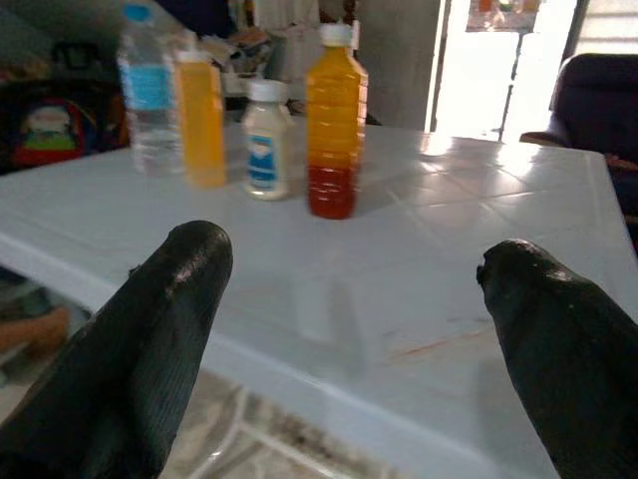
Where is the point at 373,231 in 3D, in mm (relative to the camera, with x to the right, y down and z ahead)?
(60, -6, 426)

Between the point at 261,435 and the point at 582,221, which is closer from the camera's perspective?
the point at 582,221

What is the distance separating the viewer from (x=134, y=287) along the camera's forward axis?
0.227ft

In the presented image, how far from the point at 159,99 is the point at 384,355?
0.440 m

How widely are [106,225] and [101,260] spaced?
8.1cm

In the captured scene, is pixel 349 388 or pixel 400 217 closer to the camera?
pixel 349 388

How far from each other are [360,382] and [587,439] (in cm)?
18.1

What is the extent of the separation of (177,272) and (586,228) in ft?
1.592

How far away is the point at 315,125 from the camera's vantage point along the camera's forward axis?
404 millimetres

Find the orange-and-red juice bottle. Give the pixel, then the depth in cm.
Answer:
(333, 120), 39.8 cm

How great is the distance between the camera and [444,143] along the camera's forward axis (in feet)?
2.659

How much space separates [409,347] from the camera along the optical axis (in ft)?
0.871

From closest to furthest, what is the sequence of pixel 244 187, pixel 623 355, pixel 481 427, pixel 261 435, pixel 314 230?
1. pixel 623 355
2. pixel 481 427
3. pixel 314 230
4. pixel 244 187
5. pixel 261 435

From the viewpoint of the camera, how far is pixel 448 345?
10.48 inches

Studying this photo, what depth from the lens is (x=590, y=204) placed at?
1.659 feet

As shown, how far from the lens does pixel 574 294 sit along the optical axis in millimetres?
74

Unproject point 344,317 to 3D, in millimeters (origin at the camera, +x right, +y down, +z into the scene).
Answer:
(20, 59, 293)

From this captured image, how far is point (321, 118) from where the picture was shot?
0.400 metres
